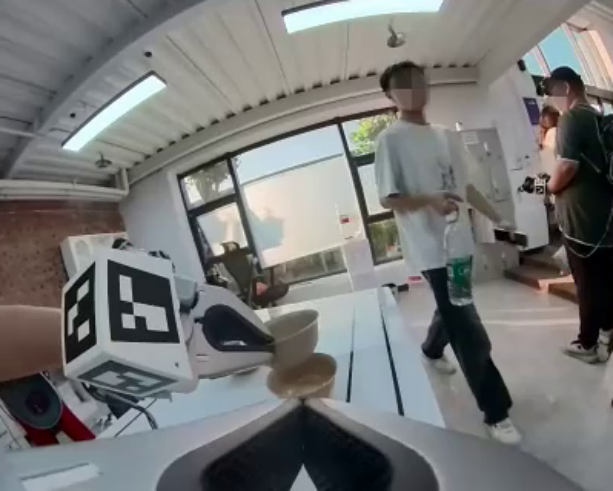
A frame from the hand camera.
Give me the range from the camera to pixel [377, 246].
3.42 m from the camera.

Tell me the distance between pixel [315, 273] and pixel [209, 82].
approx 2.85 m

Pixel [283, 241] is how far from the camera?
Maybe 3.54 m.

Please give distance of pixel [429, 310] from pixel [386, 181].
Just about 1.82 m.

